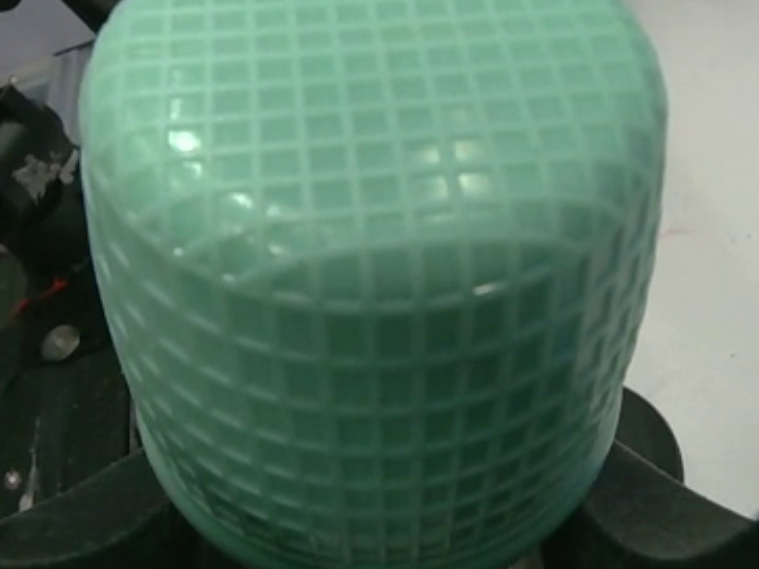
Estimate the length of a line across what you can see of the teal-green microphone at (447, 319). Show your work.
Physical size: about 4.3 cm
Edge pixels: (109, 319), (640, 319)
Size in the image = 640 - 109 = 531 px
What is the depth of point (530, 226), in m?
0.054
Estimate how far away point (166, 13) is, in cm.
6.4
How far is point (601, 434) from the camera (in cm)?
7.8
